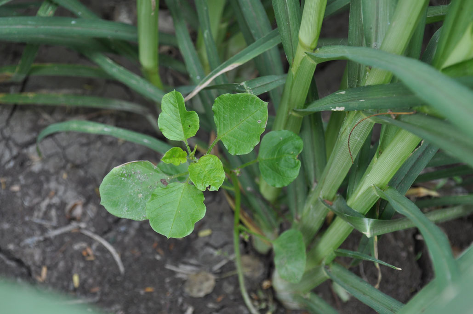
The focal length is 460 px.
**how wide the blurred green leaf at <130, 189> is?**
About 3.2 centimetres, judging by the image.

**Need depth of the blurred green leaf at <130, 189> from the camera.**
Estimated at 22.4 centimetres.

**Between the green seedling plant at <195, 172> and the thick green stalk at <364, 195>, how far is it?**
roughly 8.6 centimetres

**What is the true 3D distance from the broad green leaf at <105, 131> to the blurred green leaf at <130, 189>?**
That's roughly 10.0 centimetres.

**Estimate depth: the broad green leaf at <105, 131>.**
Its depth is about 31.1 centimetres.

